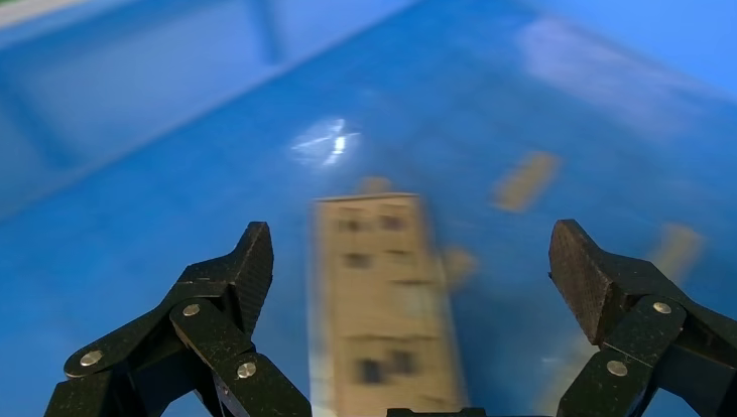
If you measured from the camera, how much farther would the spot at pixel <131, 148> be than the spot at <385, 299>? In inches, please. 2.6 inches, approximately.
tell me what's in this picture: a blurry view of a blue surface with a long tan box-like object and a few smaller tan pieces on it, seen between two black gripper fingers.
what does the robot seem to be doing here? it seems to be moving its open gripper over a tan, box-like object, maybe to pick it up.
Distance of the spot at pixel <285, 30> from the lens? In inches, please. 10.7 inches or so.
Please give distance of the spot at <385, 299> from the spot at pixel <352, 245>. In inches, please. Roughly 1.2 inches.
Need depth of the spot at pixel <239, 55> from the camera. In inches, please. 10.3 inches from the camera.
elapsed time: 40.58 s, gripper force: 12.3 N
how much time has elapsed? 40.58 s
